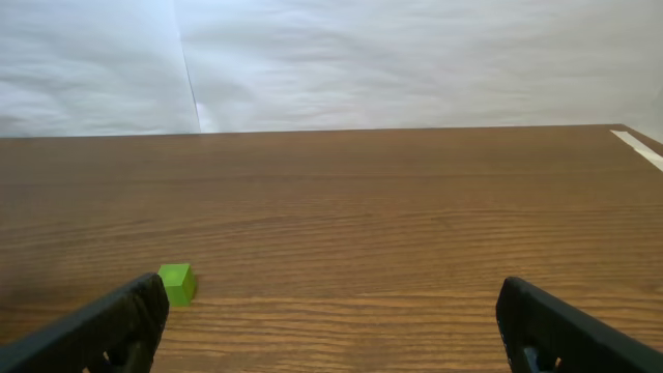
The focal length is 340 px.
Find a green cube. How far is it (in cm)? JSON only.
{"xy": [176, 274], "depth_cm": 30.4}
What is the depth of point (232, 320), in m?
0.29
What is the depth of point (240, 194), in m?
0.46
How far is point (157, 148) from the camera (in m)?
0.59
